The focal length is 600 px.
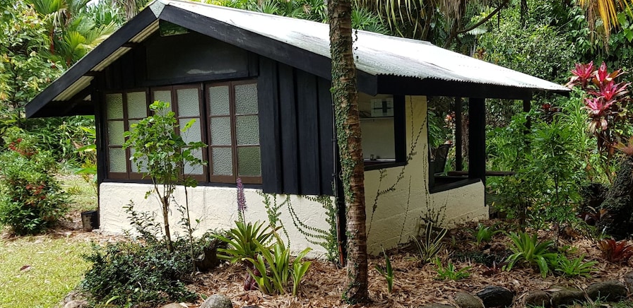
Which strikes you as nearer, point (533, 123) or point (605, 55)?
point (533, 123)

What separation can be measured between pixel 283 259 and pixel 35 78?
7.96 meters

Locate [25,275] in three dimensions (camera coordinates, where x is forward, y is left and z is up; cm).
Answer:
(651, 317, -132)

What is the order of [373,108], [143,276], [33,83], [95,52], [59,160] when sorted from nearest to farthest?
[143,276], [95,52], [373,108], [33,83], [59,160]

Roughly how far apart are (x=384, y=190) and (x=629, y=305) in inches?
106

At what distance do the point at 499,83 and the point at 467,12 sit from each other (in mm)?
8343

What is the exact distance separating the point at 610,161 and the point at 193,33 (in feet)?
22.3

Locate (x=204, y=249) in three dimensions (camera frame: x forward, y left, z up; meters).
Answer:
(6.03, 1.13, -0.97)

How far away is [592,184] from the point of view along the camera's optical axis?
7585mm

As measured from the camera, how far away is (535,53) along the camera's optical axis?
12.2 metres

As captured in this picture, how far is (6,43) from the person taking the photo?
8630 mm

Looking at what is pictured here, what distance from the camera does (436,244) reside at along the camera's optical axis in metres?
6.34

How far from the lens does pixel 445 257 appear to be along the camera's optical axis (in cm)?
625

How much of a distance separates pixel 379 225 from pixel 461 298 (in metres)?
1.82

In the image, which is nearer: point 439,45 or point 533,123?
point 533,123

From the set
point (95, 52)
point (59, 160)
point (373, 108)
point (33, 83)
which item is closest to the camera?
point (95, 52)

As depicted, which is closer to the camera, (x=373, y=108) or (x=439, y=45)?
(x=373, y=108)

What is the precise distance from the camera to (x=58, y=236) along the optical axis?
8.51 meters

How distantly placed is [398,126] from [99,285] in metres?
3.74

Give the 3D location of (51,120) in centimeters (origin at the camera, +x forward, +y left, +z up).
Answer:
(1481, 650, 82)

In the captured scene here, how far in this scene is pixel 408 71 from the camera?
18.9ft

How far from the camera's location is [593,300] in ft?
16.9

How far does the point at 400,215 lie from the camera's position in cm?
693
